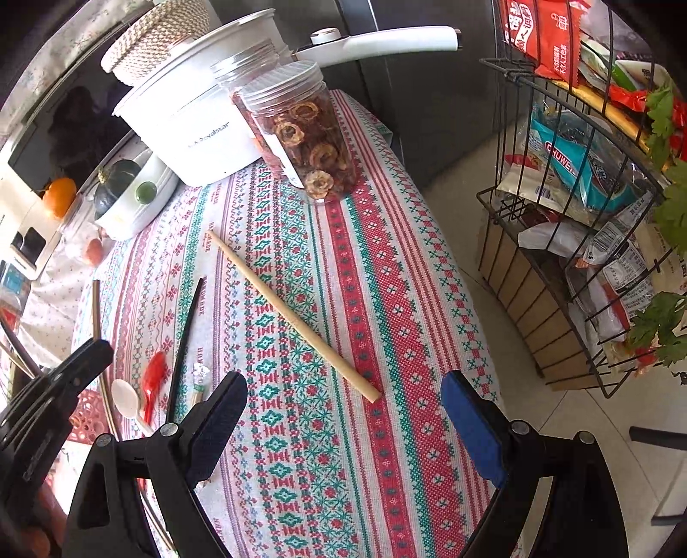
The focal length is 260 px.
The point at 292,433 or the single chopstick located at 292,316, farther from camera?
The single chopstick located at 292,316 is further.
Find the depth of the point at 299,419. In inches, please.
Roughly 5.9 in from the viewpoint.
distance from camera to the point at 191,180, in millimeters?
Looks like 271 mm.
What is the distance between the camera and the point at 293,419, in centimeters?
It's 15.0 cm away.
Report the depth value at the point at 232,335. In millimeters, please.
About 189 mm from the camera.
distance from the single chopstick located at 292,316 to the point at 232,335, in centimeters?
My estimate is 5.6 cm.
